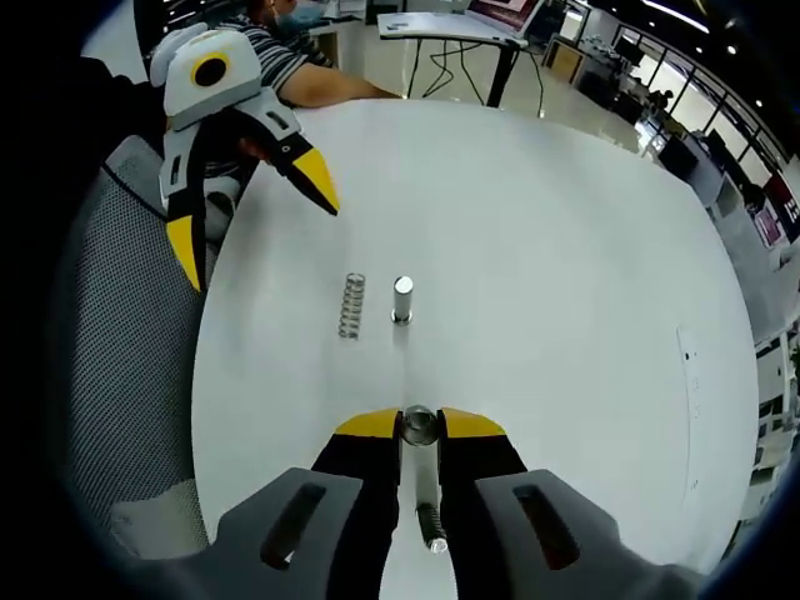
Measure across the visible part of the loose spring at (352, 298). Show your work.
Actual size ≈ 5.6 cm
Opposite edges: (347, 339), (356, 273)
Apparent size = √((356 - 347)² + (339 - 273)²) = 67 px
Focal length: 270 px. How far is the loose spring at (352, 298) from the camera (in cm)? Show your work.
Distance from the camera = focal length × actual size / apparent size = 270 × 5.6 / 67 = 22.6 cm
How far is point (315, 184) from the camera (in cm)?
15.4
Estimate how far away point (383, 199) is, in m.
0.27
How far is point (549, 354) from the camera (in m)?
0.21
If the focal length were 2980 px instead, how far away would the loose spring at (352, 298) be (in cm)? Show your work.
Distance from the camera = focal length × actual size / apparent size = 2980 × 5.6 / 67 = 249.1 cm
